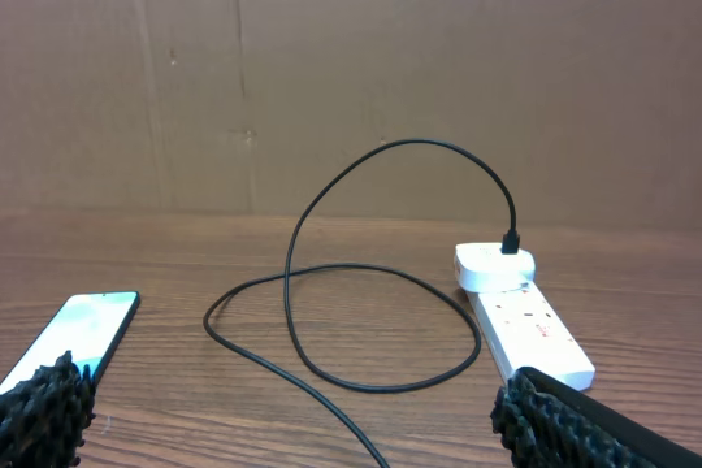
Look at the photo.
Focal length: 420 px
Would you say the phone is less than 0.2 m from the gripper's fingertips?
No.
